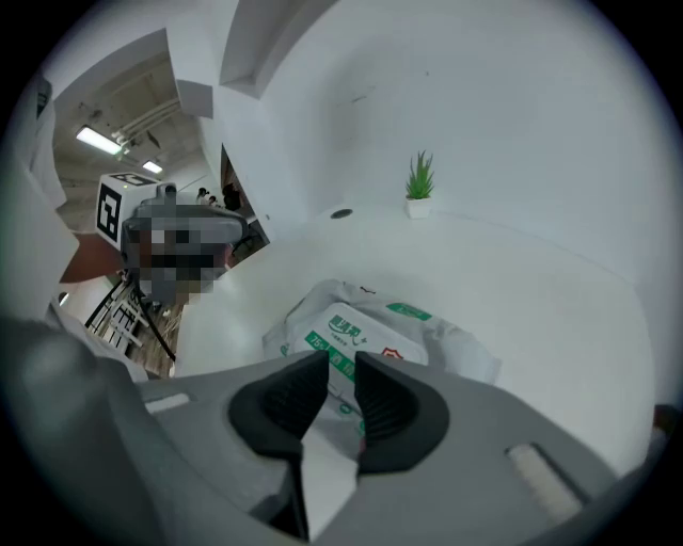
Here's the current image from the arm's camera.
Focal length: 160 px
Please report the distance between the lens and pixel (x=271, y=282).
30.0 cm
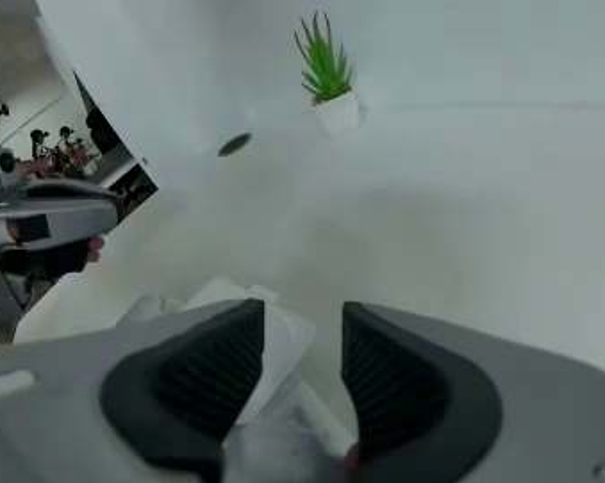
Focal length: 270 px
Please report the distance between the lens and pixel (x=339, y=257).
18.8 cm
